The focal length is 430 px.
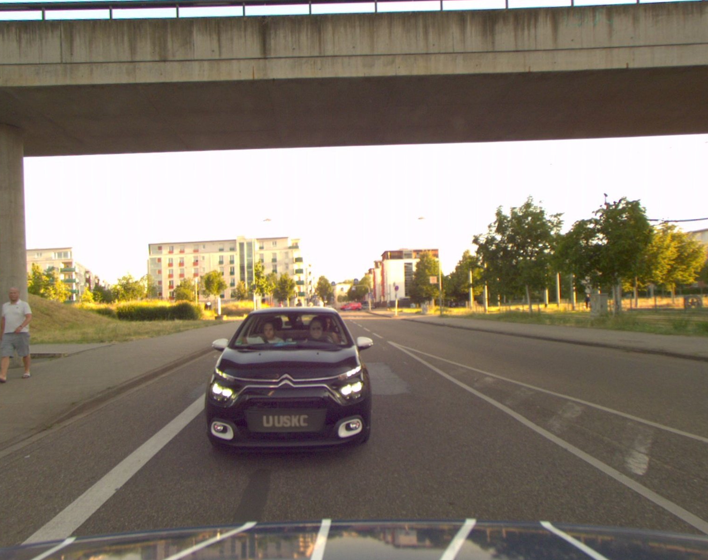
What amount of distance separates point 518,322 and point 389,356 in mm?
14720

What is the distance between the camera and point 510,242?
2836 cm

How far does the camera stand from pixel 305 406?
3.68 meters

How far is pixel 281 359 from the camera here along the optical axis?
4.65m

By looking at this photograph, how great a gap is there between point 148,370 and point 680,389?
10.5 meters

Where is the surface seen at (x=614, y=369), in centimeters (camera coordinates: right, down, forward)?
(593, 207, 1005)

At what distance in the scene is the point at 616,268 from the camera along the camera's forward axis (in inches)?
813

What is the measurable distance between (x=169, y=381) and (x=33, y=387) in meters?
2.41

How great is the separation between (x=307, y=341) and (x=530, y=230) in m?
23.9

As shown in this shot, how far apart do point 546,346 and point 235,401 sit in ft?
44.8

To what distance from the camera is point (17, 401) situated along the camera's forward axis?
6460 mm

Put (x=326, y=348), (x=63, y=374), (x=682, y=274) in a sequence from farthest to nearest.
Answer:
1. (x=682, y=274)
2. (x=63, y=374)
3. (x=326, y=348)

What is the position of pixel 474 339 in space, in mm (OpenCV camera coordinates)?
(4834, 2451, 17569)

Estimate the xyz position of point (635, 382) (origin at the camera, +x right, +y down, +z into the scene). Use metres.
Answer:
(5.38, 2.00, 8.49)

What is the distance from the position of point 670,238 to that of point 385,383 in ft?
159

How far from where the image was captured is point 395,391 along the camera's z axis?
7609mm

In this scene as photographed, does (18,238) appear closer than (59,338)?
Yes

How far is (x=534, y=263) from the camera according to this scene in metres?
26.1

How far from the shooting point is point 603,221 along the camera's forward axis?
21.5 metres

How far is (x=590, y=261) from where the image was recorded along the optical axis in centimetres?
2090

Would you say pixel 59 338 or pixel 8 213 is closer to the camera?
pixel 8 213

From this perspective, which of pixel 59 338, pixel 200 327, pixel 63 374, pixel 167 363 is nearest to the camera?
pixel 63 374

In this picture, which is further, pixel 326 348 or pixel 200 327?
pixel 200 327
